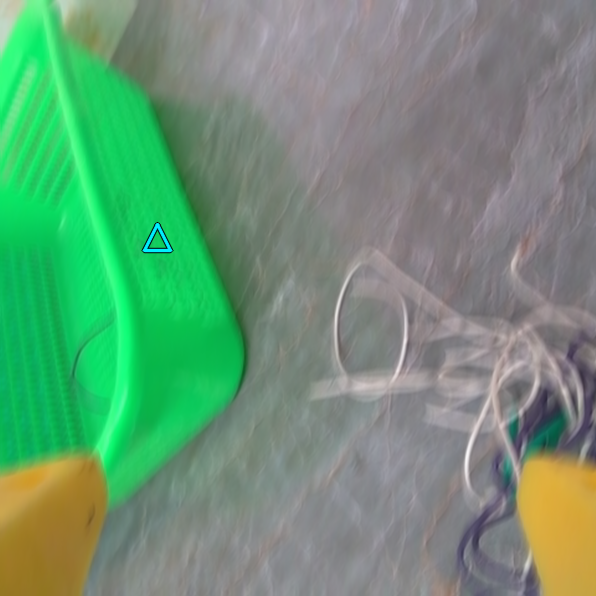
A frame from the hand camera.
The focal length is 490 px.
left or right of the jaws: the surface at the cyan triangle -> left
